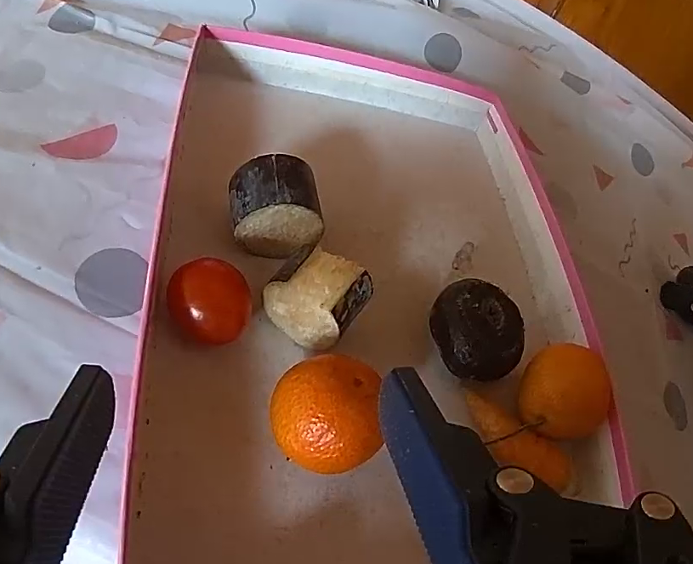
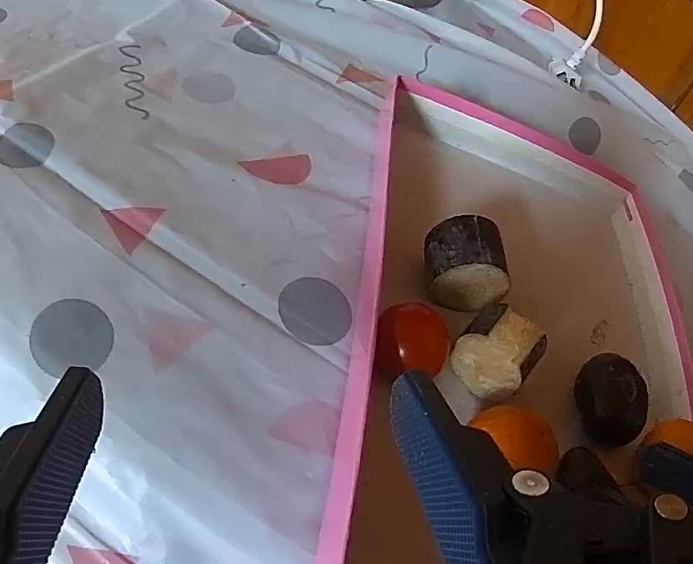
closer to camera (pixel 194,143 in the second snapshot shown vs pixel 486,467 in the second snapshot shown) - Pixel 486,467 in the second snapshot shown
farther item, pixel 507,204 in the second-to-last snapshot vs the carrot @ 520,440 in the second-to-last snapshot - Pixel 507,204 in the second-to-last snapshot
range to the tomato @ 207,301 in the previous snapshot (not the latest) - 16.7 cm
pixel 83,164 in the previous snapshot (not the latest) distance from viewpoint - 20.6 cm
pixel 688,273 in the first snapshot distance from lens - 32.1 cm
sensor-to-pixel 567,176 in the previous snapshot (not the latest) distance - 35.2 cm
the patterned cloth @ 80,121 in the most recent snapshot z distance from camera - 21.6 cm
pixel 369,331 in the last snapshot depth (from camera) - 17.8 cm
